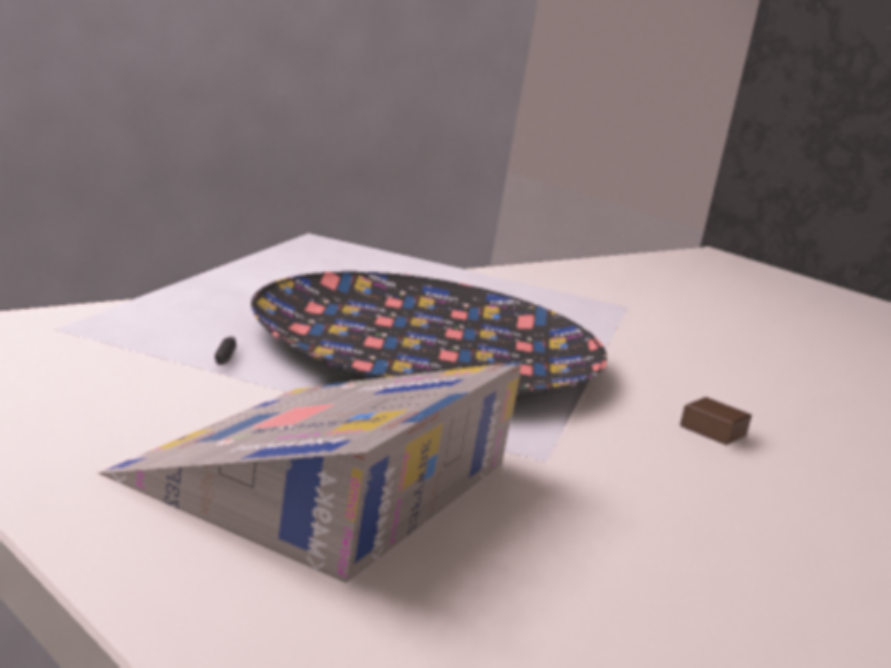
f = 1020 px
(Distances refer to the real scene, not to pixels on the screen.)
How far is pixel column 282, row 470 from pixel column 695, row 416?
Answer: 31 cm.
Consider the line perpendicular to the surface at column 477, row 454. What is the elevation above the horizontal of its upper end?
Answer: 0 deg.
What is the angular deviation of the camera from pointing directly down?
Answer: 73 deg.
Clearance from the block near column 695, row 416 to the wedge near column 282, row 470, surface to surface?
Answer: 15 cm.
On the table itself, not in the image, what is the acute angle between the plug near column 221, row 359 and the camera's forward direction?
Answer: 4 deg.
